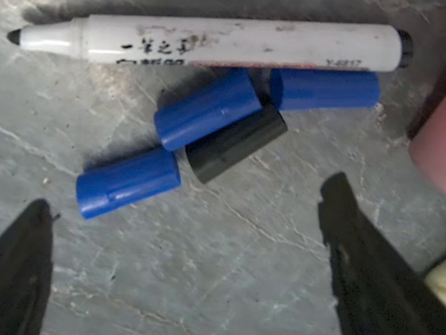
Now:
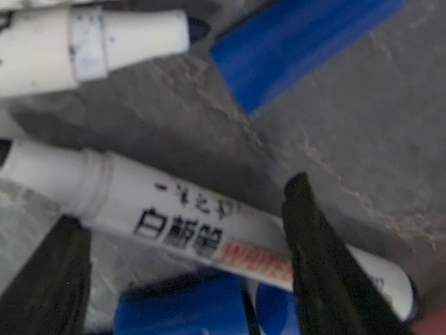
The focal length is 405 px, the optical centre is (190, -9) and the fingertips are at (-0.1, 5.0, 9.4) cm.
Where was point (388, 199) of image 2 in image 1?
out of view
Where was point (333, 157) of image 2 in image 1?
out of view
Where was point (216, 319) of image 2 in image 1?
[232, 101]
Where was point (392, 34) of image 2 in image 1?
out of view
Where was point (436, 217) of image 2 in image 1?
out of view
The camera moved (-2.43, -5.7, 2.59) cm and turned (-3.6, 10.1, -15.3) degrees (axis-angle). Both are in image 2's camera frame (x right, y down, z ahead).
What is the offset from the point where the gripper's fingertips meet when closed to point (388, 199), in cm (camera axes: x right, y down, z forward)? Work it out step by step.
In image 1: out of view, so can't triangulate
Depth by eye ≈ 11.3 cm
Right of the camera ≈ 5.5 cm
Down from the camera ≈ 5.4 cm
From the fingertips = (right, down, depth) - fingertips = (5.5, 5.4, 11.3) - (-0.1, 5.0, 9.4) = (5.6, 0.4, 1.9) cm
Between the fingers? no
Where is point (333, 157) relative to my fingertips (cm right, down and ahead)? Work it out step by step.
In image 1: out of view, so can't triangulate
Depth by eye ≈ 10.2 cm
Right of the camera ≈ 3.6 cm
Down from the camera ≈ 3.9 cm
From the fingertips = (right, down, depth) - fingertips = (3.6, 3.9, 10.2) - (-0.1, 5.0, 9.4) = (3.7, -1.1, 0.8) cm
Between the fingers? maybe
